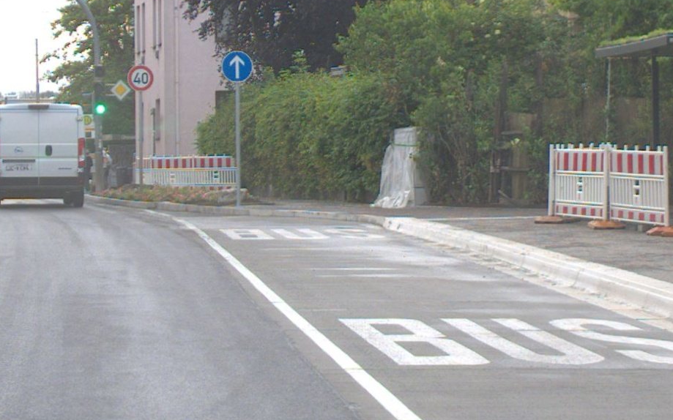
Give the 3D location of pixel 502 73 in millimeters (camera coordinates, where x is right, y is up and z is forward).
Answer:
(3108, 2540, 47062)

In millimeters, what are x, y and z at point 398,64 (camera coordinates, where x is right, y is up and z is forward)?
(1165, 2708, 46787)

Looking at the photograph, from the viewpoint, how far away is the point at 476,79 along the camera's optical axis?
4527cm

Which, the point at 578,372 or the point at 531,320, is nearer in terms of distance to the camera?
the point at 578,372

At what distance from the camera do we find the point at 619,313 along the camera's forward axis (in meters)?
21.1

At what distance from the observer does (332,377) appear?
51.1 feet

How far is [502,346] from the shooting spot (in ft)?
58.5

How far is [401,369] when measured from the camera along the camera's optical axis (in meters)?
16.1

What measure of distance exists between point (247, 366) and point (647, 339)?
3.83m

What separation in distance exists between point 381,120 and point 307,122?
8298mm

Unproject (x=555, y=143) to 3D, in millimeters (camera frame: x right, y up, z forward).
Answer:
(3701, 1113, 42631)

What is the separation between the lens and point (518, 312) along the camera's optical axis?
21.2 meters

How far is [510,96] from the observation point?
4404cm

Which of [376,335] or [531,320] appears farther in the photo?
[531,320]

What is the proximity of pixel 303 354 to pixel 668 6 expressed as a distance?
2351cm

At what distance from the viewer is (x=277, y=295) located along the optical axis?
23.0 m

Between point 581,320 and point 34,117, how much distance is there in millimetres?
33904

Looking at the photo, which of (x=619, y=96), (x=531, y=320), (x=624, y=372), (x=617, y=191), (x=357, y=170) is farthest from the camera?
(x=357, y=170)

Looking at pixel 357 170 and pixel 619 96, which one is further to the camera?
pixel 357 170

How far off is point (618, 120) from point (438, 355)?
80.0 feet

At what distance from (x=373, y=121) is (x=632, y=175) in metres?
16.0

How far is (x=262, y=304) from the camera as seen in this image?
2205 centimetres

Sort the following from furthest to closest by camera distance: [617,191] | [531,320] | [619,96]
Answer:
1. [619,96]
2. [617,191]
3. [531,320]
